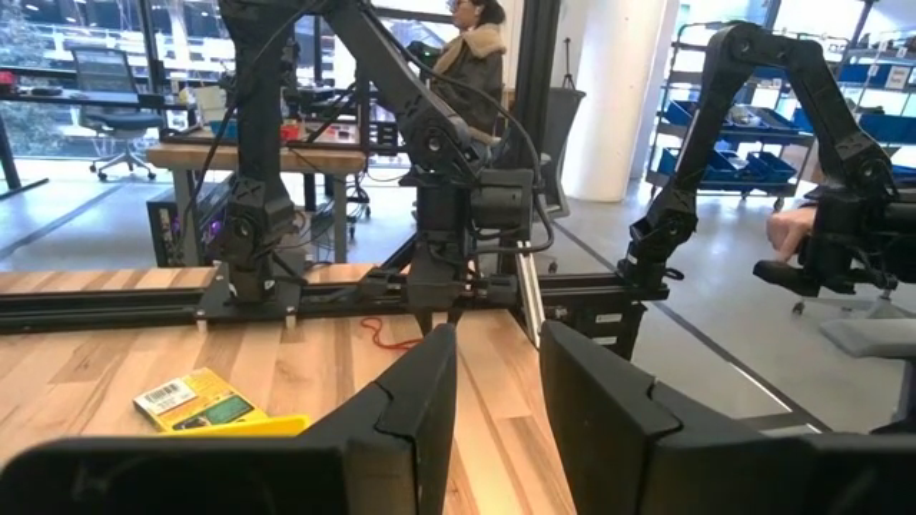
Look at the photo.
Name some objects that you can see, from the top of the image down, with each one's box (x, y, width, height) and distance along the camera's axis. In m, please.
- metal shelving rack: [840, 29, 76, 127], 4.431 m
- black office chair: [72, 47, 91, 135], 3.564 m
- blue storage bin: [839, 64, 54, 22], 4.577 m
- wooden workbench: [146, 127, 220, 139], 1.726 m
- blue storage bin: [747, 152, 50, 31], 4.755 m
- black computer tower: [147, 179, 83, 89], 2.259 m
- wooden workbench: [0, 265, 574, 250], 0.421 m
- yellow box: [133, 368, 136, 64], 0.455 m

